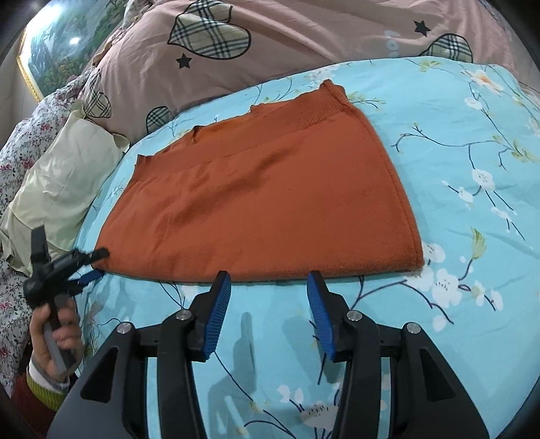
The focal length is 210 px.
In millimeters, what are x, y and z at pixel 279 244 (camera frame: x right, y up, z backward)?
(9, -17, -167)

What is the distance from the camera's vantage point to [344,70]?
11.97 inches

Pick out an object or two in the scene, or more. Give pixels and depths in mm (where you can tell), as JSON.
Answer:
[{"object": "rust-orange knitted garment", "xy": [263, 202], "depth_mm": 197}, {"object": "pale cream pillow", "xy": [64, 178]}, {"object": "pale blue floral bedsheet", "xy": [473, 209]}]

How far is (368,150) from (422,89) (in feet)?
0.649

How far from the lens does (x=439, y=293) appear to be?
0.103 meters

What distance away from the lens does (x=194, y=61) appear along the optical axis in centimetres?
35.6

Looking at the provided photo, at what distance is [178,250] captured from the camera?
0.663 ft

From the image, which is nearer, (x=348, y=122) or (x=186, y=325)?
(x=186, y=325)

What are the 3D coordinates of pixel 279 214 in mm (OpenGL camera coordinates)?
(10, 8, -183)

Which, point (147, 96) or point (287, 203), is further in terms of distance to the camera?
point (147, 96)

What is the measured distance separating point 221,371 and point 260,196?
16.3 cm

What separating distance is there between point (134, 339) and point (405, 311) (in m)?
0.154

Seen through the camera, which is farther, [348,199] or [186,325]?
[348,199]

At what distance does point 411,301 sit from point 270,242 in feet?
0.397

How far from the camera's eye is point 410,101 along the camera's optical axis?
20.4cm

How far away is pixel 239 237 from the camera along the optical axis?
18.4 cm

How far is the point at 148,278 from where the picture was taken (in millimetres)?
221

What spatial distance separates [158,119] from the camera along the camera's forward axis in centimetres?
51.0
